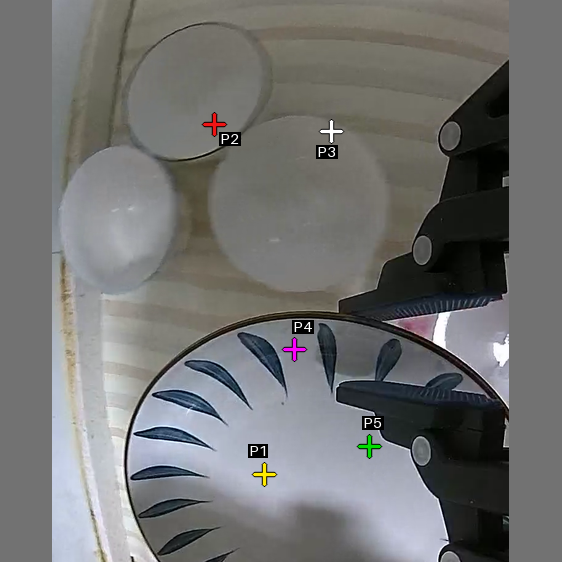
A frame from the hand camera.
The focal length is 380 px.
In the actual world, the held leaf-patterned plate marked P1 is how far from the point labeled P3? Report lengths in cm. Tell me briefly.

Best guess: 20.9 centimetres.

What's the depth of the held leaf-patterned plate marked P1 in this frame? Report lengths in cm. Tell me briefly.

Somewhere near 15.1 centimetres.

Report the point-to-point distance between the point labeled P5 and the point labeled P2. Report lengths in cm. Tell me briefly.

Roughly 22.0 centimetres in a straight line.

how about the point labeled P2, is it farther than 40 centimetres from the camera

No.

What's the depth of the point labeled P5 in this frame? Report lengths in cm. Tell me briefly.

Estimated at 14.4 centimetres.

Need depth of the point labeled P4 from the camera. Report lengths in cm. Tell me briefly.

13.7 centimetres, roughly.

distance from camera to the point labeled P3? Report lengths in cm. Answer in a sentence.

That's 24.0 centimetres.

